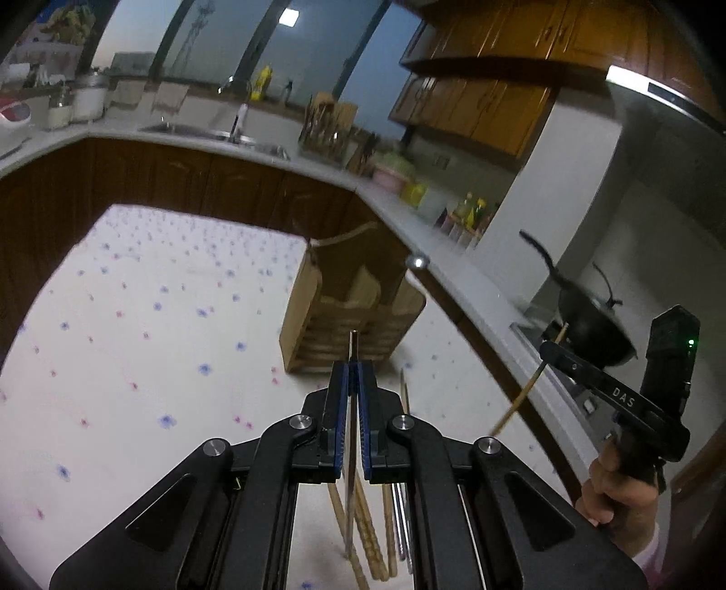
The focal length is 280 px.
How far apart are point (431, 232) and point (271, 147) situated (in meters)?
1.022

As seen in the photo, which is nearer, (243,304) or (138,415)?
(138,415)

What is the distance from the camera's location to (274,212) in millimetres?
1293

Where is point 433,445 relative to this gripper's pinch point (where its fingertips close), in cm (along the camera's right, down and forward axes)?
(2.3, 0.5, -6.5)

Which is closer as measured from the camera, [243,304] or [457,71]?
[243,304]

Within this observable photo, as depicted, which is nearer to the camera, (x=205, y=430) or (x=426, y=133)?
(x=205, y=430)

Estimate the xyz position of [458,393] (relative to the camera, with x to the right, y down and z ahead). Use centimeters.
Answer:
(18.5, 16.1, 42.9)

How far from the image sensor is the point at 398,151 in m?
1.846

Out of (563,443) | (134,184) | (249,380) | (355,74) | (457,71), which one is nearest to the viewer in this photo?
(249,380)

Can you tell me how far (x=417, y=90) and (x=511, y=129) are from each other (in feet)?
3.010

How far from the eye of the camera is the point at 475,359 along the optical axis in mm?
530

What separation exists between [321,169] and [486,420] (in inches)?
53.99

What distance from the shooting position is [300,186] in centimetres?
125.1

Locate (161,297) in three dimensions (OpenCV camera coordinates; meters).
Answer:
(-0.262, -0.001, 0.327)

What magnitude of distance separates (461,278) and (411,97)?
1437mm

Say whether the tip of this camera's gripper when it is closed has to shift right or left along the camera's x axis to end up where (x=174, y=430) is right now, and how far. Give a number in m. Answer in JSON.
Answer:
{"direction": "left", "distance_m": 0.167}

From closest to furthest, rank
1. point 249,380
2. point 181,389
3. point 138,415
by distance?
point 138,415 < point 181,389 < point 249,380

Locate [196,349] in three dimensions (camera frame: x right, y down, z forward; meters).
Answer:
(-0.183, 0.061, 0.295)

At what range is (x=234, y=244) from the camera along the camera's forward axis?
51.6 cm

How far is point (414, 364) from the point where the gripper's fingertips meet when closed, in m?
0.343

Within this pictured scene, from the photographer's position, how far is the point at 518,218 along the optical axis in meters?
0.855

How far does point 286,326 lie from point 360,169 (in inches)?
61.43

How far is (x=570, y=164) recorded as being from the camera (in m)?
0.649

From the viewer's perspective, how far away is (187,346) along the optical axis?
0.292 meters

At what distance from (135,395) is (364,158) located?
67.46 inches

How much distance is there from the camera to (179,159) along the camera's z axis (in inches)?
38.27

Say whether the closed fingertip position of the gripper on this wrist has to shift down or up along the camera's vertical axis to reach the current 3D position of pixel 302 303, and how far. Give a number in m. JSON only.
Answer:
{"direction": "up", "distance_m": 0.030}
